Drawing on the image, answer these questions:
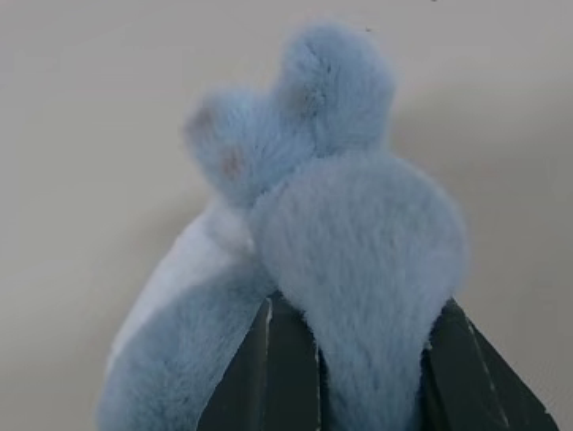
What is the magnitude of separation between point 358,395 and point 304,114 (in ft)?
0.146

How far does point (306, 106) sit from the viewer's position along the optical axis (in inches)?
3.77

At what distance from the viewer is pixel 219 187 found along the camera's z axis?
0.097 m

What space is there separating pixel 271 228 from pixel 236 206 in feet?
0.044

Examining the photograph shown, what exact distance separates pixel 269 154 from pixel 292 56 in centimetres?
1.7

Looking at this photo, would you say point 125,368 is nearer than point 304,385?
No

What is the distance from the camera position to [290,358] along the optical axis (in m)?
0.071

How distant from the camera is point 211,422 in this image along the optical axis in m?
0.065

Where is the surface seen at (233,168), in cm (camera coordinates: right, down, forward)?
(-0.8, -0.7, 9.5)

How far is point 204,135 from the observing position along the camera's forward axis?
0.321 feet

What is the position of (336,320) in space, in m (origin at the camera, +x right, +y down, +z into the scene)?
(0.006, 0.012, 0.073)

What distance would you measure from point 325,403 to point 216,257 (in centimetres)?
3.6

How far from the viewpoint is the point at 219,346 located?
0.087 meters

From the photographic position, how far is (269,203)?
0.087 meters

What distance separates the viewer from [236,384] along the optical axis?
70 mm

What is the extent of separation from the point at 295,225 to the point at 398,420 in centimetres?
2.7

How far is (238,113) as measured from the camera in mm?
96

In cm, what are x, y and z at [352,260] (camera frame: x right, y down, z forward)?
(0.8, 0.5, 7.5)

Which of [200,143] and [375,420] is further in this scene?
[200,143]
